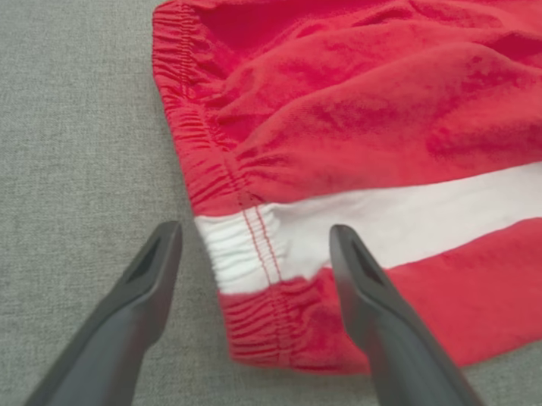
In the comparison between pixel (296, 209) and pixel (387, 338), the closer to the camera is pixel (387, 338).
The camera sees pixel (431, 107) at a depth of 6.3 inches.
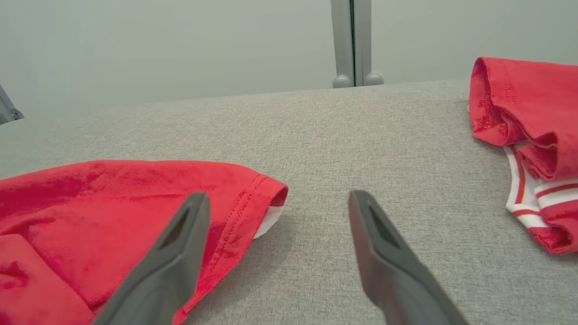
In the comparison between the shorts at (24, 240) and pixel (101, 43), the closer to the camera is the shorts at (24, 240).
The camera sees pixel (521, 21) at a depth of 26.0 inches.
